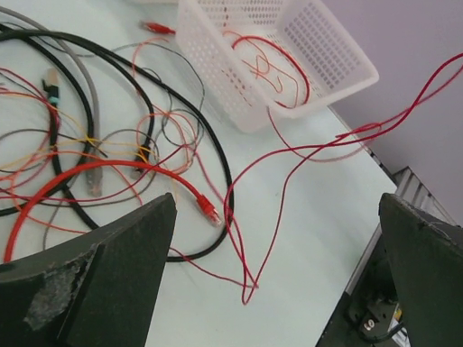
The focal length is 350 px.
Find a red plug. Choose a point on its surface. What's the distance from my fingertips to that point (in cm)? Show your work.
Where the fingertips would meet: at (275, 203), depth ≈ 14.9 cm
Red plug: at (208, 208), depth ≈ 41.9 cm
Forward = object depth − fingertip depth = 41.9 − 14.9 = 27.0 cm
Right of the fingertips ≈ -8.4 cm
Down from the fingertips ≈ 3.9 cm
Total distance = √(forward² + right² + down²) = √(27.0² + (-8.4)² + 3.9²) = 28.5 cm
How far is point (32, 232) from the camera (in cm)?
31.5
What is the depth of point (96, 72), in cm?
43.6
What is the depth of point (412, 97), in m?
0.70
